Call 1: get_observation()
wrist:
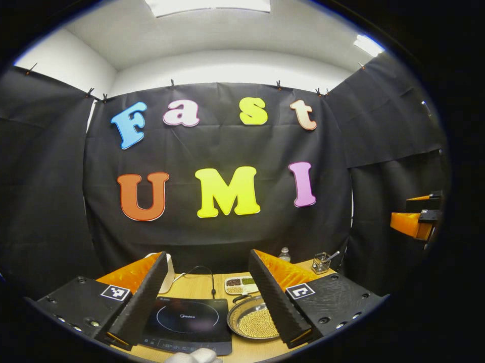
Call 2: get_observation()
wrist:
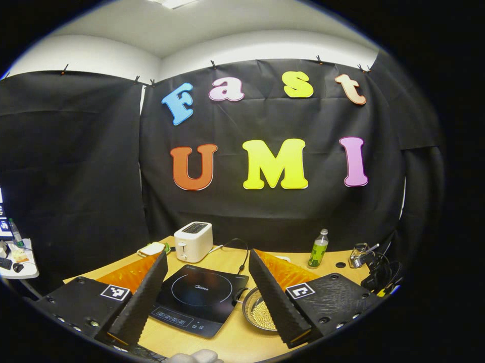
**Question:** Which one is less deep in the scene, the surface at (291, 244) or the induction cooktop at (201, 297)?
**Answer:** induction cooktop at (201, 297)

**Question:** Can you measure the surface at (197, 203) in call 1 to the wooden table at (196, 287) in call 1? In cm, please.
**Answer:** 48.8

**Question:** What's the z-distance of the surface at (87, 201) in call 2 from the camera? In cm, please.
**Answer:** 60.8

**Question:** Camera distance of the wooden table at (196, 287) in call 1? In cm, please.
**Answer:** 55.7

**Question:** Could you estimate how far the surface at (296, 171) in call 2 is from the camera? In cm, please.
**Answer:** 80.6

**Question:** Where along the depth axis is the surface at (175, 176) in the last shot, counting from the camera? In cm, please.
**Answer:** 92.2

